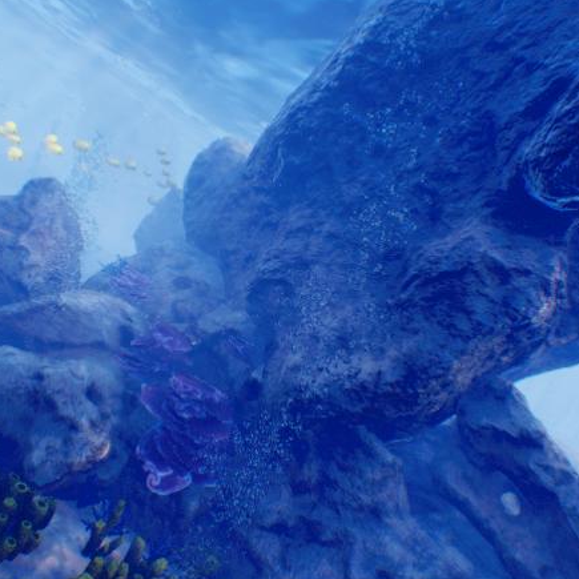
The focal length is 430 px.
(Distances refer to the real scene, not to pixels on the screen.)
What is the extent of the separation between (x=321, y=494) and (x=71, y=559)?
374cm

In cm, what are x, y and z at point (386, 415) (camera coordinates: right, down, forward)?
(147, 192, 671)

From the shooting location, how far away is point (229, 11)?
1456 cm

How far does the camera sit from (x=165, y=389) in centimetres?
745

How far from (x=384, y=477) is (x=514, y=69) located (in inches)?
267

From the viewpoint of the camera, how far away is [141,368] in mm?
8343

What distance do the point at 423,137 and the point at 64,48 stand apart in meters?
35.1

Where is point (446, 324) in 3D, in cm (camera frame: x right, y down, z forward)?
(230, 50, 644)

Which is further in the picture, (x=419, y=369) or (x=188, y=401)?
(x=188, y=401)

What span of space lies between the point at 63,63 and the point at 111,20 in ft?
73.6

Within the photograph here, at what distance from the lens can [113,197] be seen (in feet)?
128

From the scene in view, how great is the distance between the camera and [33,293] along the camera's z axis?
31.1 feet

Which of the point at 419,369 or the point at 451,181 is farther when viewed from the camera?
the point at 451,181

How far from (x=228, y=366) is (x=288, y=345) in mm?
1791

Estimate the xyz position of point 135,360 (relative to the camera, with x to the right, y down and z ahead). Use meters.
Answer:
(-3.15, 1.42, 8.55)

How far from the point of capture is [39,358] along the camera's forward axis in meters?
6.79

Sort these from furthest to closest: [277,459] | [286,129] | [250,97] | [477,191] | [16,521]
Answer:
[250,97] > [286,129] > [277,459] > [477,191] > [16,521]

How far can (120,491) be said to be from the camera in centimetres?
714

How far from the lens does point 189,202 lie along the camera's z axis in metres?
13.6

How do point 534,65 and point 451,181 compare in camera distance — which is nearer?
point 534,65

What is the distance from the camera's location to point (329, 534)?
22.8 feet

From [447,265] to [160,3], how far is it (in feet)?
54.4

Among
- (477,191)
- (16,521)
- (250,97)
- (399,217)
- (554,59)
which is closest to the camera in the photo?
(16,521)
